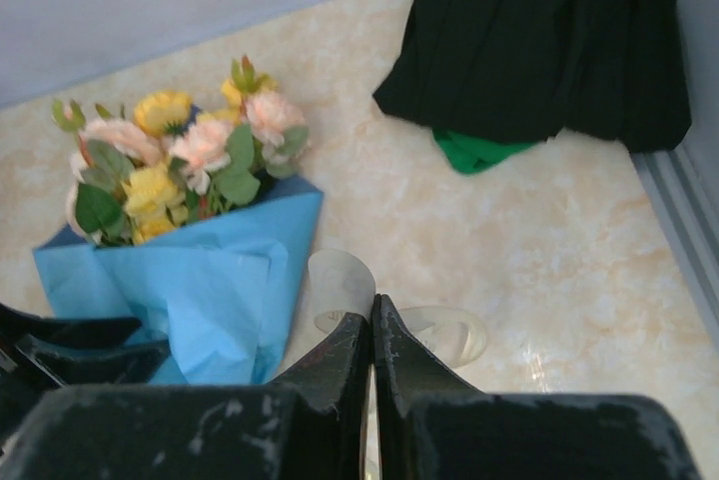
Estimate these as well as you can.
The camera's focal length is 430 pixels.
The width across the yellow bloom seen at 162,110 works out to 51 mm.
The blue paper seen at 206,282 has a depth from the camera of 376 mm.
The depth of the yellow bloom seen at 162,110 is 408 mm.
